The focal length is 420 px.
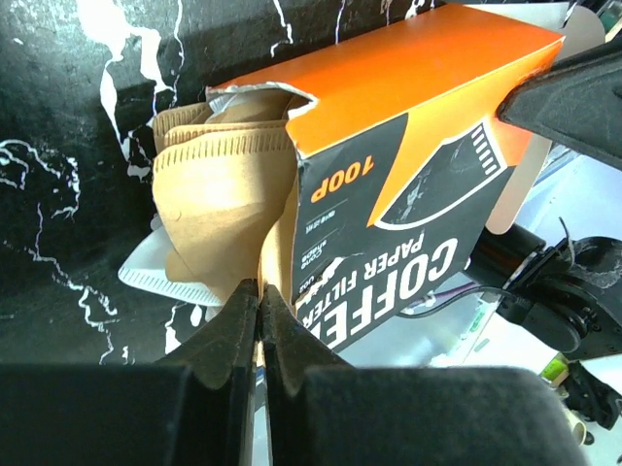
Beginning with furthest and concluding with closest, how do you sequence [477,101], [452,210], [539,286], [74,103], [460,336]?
[460,336]
[539,286]
[452,210]
[477,101]
[74,103]

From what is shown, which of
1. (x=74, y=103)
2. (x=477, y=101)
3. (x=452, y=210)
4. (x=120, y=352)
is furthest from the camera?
(x=452, y=210)

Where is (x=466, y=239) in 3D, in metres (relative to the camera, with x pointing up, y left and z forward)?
(-0.003, -0.083, 0.236)

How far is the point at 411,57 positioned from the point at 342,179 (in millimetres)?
60

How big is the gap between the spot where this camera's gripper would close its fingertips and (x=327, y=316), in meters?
0.044

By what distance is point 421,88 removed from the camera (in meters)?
0.142

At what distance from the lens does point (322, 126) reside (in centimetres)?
12.1

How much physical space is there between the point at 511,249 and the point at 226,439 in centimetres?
35.2

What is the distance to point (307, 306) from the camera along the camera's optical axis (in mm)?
164

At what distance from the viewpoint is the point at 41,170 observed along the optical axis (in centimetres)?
11.1

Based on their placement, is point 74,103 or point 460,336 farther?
point 460,336

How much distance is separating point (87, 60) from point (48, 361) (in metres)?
0.119

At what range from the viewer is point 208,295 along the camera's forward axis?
6.02 inches

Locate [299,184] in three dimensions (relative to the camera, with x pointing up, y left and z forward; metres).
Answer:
(0.013, 0.003, 0.118)

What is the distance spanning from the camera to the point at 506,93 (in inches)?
6.67

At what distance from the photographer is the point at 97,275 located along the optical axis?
14.7 cm

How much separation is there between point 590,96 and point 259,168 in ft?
0.420

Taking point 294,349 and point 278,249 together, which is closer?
point 294,349

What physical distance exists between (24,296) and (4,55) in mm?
78

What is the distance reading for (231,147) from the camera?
0.398 ft

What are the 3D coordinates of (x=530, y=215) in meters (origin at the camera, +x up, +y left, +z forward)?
(0.024, -0.288, 0.588)

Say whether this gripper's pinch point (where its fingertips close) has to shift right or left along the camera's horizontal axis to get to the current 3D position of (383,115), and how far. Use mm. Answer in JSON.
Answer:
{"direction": "right", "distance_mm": 40}

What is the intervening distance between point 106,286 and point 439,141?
5.30 inches

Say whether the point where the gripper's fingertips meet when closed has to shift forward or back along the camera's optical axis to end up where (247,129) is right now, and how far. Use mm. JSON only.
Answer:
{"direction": "back", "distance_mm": 27}

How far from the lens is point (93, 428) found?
0.028m

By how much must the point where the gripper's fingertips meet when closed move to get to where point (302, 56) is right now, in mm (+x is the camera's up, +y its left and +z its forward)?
(83, -15, 6)

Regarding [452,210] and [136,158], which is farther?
[452,210]
